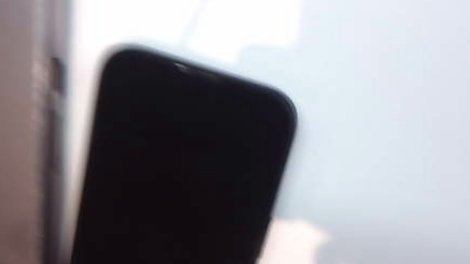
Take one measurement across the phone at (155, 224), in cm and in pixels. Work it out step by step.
Real span ≈ 8.0 cm
Opposite edges: (79, 211), (262, 243)
Span in the image = √((262 - 79)² + (243 - 211)²) = 186 px
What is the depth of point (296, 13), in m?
0.174
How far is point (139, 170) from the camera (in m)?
0.198
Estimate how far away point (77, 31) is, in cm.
20.3
